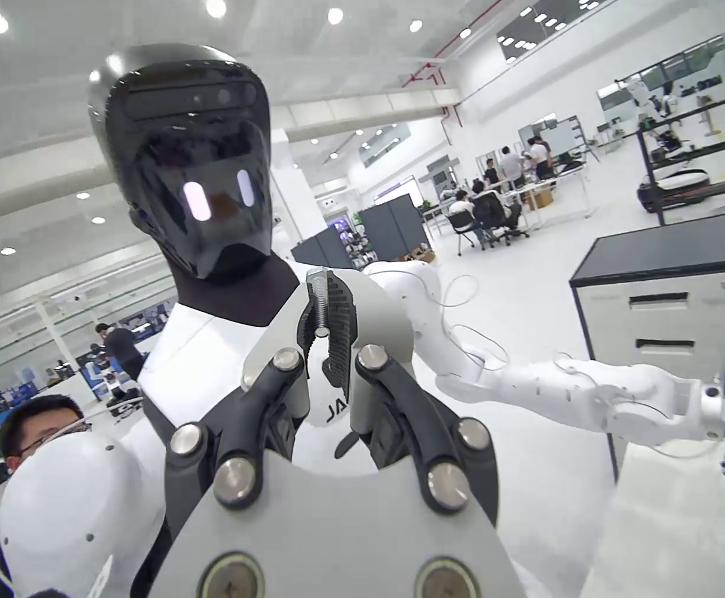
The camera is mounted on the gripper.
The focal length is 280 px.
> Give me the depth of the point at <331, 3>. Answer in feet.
10.4
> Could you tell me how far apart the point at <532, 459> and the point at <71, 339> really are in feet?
21.1
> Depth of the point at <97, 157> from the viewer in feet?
10.0
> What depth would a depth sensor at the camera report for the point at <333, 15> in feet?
11.0
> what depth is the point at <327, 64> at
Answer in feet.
13.8
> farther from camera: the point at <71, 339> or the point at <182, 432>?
point at <71, 339>
